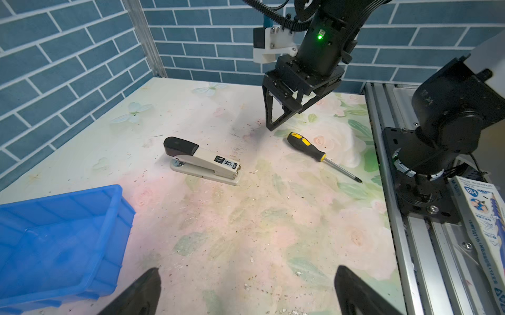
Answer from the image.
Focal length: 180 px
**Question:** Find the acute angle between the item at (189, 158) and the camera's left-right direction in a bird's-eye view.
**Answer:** 17°

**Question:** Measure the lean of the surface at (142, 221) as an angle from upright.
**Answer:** 90°

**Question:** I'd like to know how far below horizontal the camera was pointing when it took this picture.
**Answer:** 46°

